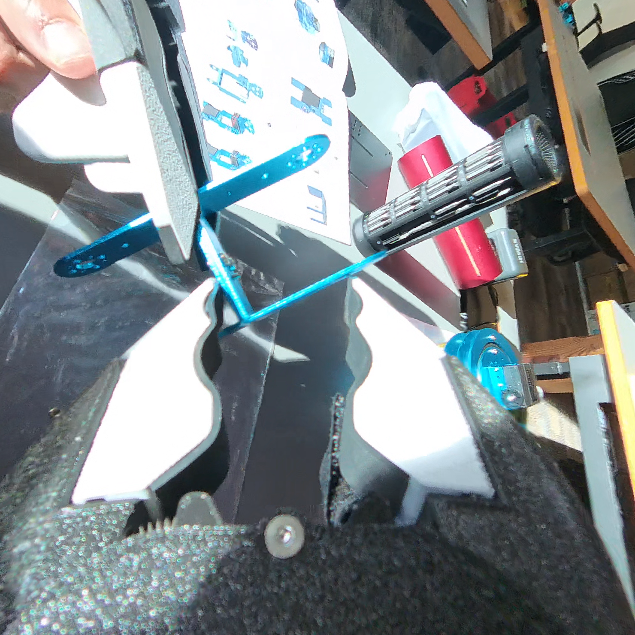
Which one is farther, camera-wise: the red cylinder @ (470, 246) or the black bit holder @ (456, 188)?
the red cylinder
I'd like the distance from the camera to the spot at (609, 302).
109.4 centimeters
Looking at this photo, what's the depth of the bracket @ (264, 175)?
13.8 centimeters
